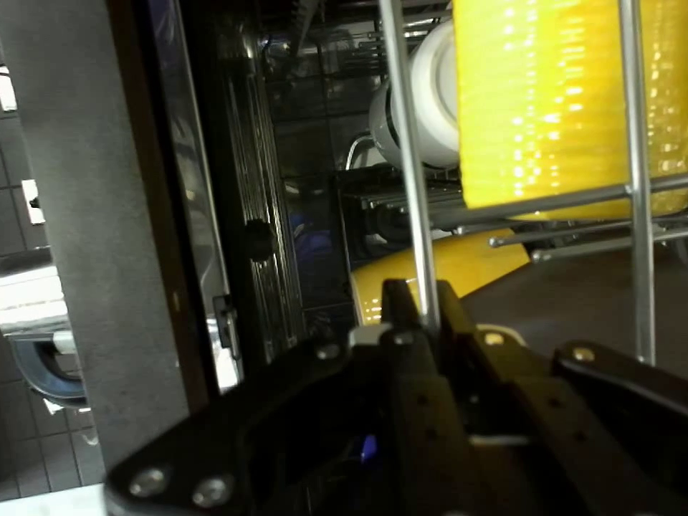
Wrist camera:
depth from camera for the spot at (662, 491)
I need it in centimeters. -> It's about 7.4 centimeters away.
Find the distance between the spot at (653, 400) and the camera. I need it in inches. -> Roughly 4.1 inches.
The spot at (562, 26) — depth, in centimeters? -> It's roughly 17.0 centimeters from the lens.
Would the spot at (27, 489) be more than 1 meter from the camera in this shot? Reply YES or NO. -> NO.
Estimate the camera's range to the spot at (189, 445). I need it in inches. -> Around 3.5 inches.
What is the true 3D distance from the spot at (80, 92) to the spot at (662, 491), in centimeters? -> They're about 20.0 centimeters apart.
